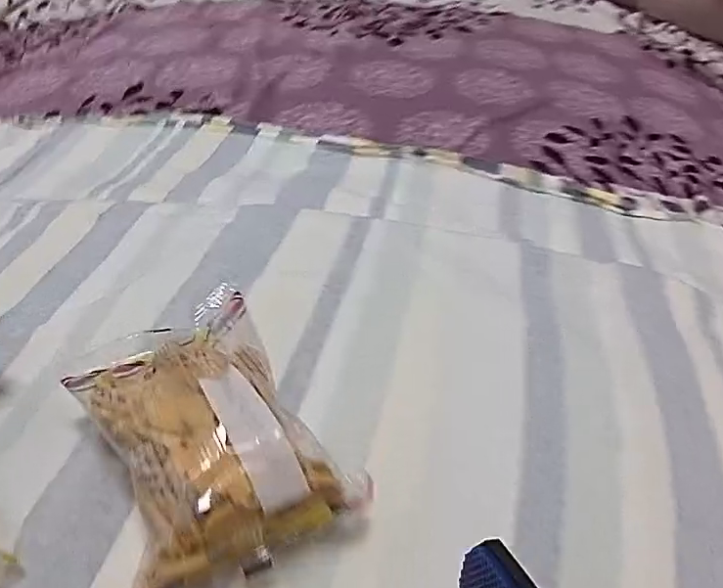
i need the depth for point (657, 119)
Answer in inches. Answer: Approximately 25.4in.
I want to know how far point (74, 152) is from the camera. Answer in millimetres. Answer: Approximately 507mm.
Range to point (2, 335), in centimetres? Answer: Approximately 25.2cm.
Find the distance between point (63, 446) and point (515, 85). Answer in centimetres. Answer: Approximately 62.7cm.
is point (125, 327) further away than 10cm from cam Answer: Yes.
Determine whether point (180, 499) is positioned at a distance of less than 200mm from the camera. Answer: Yes.
